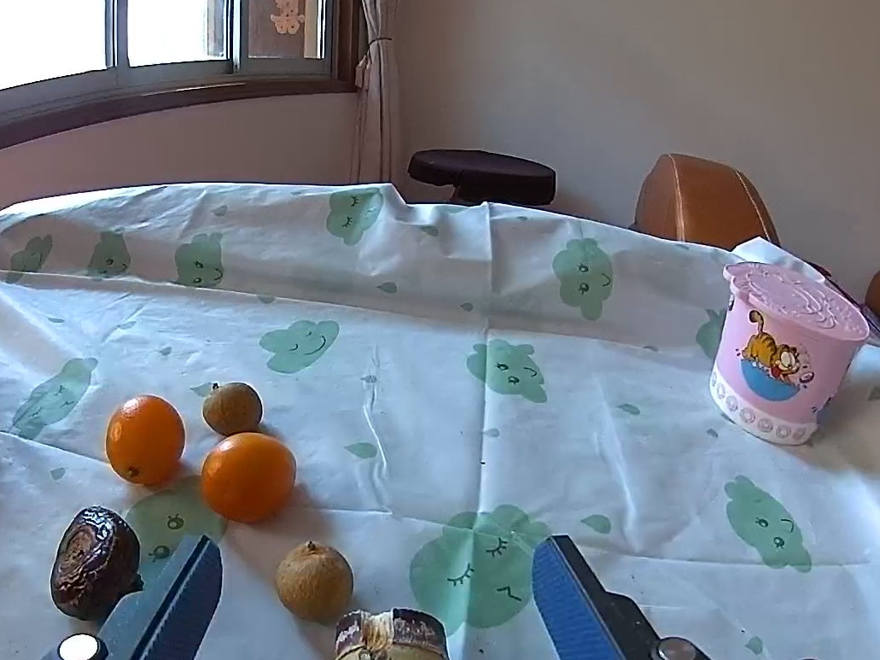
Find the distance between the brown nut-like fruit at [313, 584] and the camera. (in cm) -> 15.4 cm
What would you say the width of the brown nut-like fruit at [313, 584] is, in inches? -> 1.0 in
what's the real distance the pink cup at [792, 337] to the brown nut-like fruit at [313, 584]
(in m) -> 0.267 m
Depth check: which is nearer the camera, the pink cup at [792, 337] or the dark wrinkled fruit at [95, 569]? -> The dark wrinkled fruit
